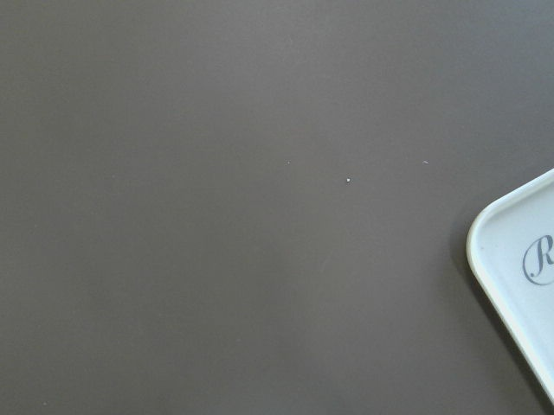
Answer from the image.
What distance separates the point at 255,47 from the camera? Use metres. The camera is 0.287 metres from the point at 255,47.
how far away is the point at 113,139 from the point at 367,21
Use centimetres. Estimated: 20.1 centimetres.
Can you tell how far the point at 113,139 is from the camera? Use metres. Looks like 0.296 metres.
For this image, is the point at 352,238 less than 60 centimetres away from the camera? yes
